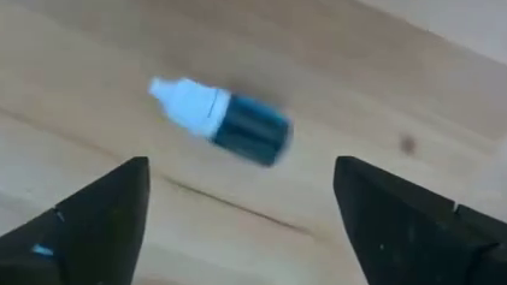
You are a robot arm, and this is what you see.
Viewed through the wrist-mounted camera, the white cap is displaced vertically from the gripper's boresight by 1 cm up.
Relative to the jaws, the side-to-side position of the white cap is 2 cm to the left.
